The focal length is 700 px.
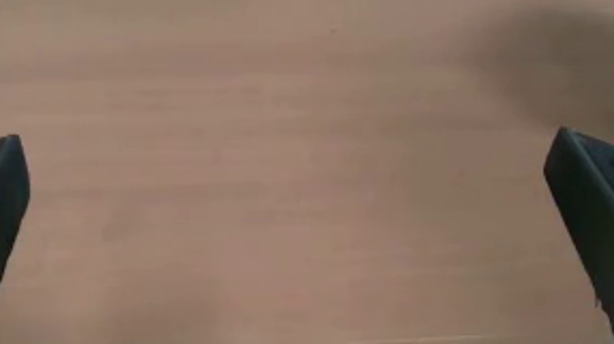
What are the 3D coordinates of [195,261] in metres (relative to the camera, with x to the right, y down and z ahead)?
(-0.056, 0.045, 0.344)

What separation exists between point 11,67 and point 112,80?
2.84 inches

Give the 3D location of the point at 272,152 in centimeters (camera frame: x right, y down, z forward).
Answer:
(-2.1, -1.1, 41.5)

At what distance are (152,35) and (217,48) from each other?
0.163 feet

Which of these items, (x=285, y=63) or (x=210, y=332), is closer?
(x=210, y=332)

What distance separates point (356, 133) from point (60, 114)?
184 mm

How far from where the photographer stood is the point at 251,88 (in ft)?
1.524

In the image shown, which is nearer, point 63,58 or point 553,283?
point 553,283

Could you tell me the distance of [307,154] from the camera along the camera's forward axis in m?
0.416

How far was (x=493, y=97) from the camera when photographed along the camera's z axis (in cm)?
47.6

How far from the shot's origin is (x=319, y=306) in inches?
12.93

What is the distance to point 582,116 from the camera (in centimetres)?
46.8

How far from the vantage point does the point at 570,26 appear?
21.85 inches

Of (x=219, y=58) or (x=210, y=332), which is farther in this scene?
(x=219, y=58)

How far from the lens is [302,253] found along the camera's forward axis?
35.7 centimetres

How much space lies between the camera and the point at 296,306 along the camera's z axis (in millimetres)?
327

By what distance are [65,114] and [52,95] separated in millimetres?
23

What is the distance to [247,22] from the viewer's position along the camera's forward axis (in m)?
0.531

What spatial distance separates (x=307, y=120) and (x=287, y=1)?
15.5 centimetres

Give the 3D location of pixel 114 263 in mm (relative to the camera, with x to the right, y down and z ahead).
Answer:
(-95, 45, 338)

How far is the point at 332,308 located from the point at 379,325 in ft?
0.075
